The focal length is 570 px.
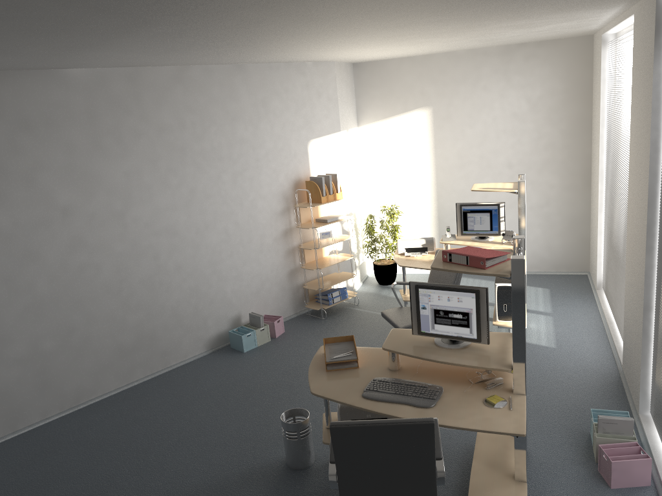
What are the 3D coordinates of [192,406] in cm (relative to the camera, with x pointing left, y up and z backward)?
(123, -141, -511)

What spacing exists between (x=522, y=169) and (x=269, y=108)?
3.40 m

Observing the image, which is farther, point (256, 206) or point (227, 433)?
point (256, 206)

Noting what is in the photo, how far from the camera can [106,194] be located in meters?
5.26

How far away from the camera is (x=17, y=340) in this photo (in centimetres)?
485

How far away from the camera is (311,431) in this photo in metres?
4.54

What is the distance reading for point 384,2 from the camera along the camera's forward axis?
3063mm

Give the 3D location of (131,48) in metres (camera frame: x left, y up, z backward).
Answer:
(1.37, 1.37, -3.94)

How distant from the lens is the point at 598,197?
656cm

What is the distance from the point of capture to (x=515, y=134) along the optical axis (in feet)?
24.3

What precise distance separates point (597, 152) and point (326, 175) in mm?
3153

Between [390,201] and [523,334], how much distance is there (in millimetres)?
5012

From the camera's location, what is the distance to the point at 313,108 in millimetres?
6921

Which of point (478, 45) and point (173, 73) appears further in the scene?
point (478, 45)

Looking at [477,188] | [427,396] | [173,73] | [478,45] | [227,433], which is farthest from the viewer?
[478,45]

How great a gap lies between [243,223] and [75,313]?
1984 mm

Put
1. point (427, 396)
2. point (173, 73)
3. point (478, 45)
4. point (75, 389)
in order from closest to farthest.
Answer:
point (427, 396) → point (75, 389) → point (173, 73) → point (478, 45)

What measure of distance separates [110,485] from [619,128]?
536cm

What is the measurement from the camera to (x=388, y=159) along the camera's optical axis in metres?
8.00

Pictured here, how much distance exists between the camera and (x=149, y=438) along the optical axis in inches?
183

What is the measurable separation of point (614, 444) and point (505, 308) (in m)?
2.26

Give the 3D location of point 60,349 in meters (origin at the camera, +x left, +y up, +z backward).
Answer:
(2.41, -0.91, -5.11)

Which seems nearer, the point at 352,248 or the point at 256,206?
the point at 256,206
